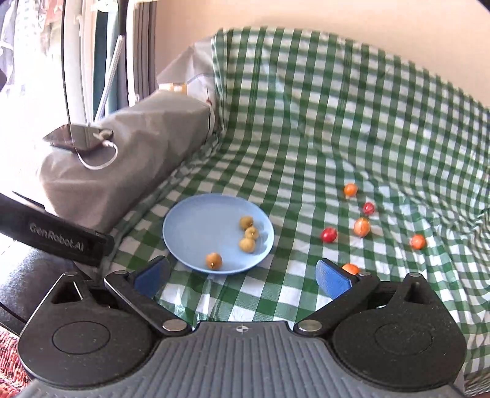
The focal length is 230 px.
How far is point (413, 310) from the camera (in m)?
0.053
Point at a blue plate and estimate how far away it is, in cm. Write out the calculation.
Location: (201, 226)
Opposite edges: (163, 224), (272, 244)
Size in pixels = √((272 - 163)² + (244 - 224)²) = 111 px
Physical size ≈ 19.8 cm
Distance from the camera = focal length × physical size / size in pixels = 230 × 19.8 / 111 = 41.0 cm
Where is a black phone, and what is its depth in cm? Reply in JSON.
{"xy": [70, 137], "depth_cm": 32.5}
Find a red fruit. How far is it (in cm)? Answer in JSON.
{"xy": [329, 235], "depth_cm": 43.5}
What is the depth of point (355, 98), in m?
0.615
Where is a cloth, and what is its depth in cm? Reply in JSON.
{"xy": [318, 112], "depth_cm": 66.6}
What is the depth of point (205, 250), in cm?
38.6
